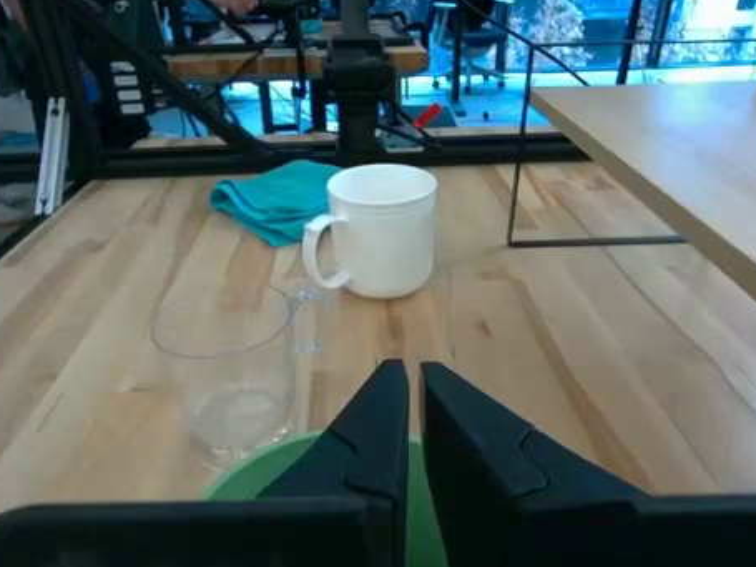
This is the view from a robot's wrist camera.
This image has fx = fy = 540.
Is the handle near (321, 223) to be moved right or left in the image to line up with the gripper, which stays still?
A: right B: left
A: right
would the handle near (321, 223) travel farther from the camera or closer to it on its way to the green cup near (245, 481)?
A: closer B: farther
A: closer
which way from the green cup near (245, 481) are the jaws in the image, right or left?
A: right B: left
A: right
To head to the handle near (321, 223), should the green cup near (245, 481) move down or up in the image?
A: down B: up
B: up
